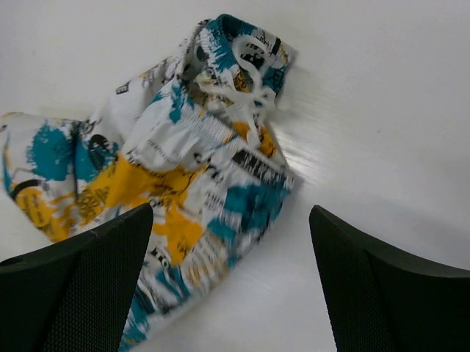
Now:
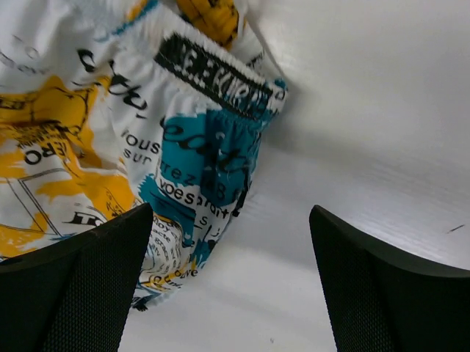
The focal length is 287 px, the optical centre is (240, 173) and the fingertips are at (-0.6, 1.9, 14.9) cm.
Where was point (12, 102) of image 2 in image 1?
[159, 175]
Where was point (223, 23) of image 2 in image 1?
[266, 149]
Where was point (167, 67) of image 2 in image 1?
[237, 163]
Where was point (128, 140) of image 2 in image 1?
[208, 197]
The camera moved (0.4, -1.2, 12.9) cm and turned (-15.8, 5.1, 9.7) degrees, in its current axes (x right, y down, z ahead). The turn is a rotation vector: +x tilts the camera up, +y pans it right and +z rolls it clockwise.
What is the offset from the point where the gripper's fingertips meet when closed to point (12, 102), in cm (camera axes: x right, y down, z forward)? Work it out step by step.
Same point in image 1: (159, 175)
Lens distortion: small
Without the rotation = (159, 175) rotated by (15.8, -5.1, -9.7) degrees = (122, 110)
Disparity in x = 122 - 12 = 110 px
Pixels from centre = 122 - 240 = -118 px
Depth = (focal length * move right - pixels from centre * move ahead) / disparity = (287 * 0.4 - (-118) * 12.9) / 110 = (114.8 - (-1522.2)) / 110 = 1637 / 110 = 14.9 cm
Right of the camera ≈ -12.0 cm
Down from the camera ≈ -3.7 cm
From the fingertips = (right, down, depth) - fingertips = (-12.0, -3.7, 14.9) - (-0.6, 1.9, 14.9) = (-11.4, -5.6, 0.0) cm
Between the fingers? no
